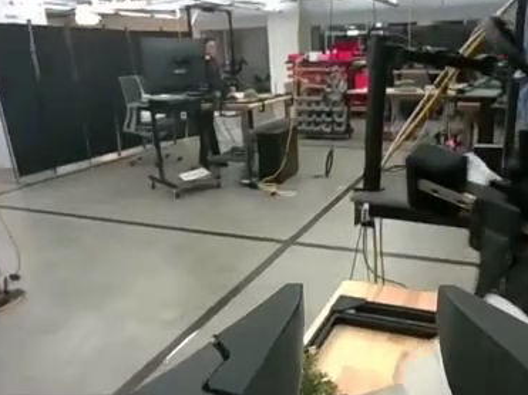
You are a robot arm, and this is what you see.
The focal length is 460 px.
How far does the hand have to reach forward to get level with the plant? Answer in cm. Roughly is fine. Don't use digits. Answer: thirty centimetres
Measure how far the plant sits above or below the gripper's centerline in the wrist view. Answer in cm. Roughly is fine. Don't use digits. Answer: twenty-eight centimetres down
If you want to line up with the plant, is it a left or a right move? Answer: left
